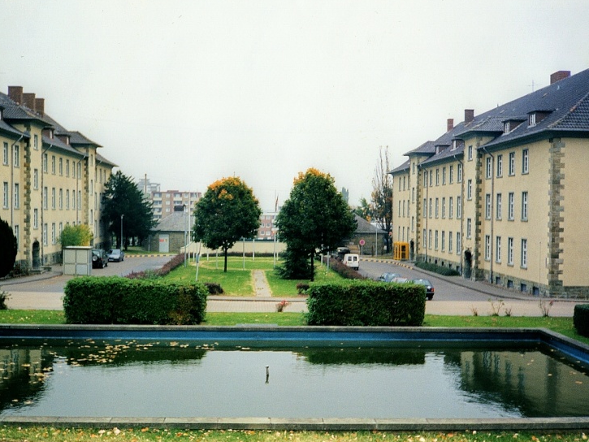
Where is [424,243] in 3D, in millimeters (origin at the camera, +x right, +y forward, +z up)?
(12676, 62877, -2183)

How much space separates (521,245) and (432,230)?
829 inches

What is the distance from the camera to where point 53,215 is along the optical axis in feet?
176

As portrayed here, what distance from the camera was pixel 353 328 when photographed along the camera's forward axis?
65.3ft

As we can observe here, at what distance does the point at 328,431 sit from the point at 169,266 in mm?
39852

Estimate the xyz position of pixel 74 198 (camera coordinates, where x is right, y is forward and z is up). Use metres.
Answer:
(-21.37, 61.99, 2.17)

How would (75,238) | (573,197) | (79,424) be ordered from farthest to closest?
(75,238), (573,197), (79,424)

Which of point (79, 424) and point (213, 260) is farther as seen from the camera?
point (213, 260)

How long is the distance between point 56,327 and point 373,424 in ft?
41.4

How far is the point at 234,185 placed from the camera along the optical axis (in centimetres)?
5318

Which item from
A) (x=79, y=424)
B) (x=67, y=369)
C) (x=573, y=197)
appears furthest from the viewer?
(x=573, y=197)

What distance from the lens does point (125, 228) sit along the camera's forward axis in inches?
2952

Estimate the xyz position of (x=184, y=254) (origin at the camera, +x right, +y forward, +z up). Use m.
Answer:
(-11.70, 67.80, -3.57)

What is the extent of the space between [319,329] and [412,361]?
11.0 ft

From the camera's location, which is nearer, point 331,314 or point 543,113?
point 331,314

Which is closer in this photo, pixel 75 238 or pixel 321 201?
pixel 321 201

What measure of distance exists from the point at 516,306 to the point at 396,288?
445 inches

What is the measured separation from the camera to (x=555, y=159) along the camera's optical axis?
3390cm

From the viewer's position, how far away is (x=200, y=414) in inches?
480

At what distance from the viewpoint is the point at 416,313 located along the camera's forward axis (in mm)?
21205

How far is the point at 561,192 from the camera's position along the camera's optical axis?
34.0m

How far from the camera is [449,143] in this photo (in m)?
59.7

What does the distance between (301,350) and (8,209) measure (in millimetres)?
31974
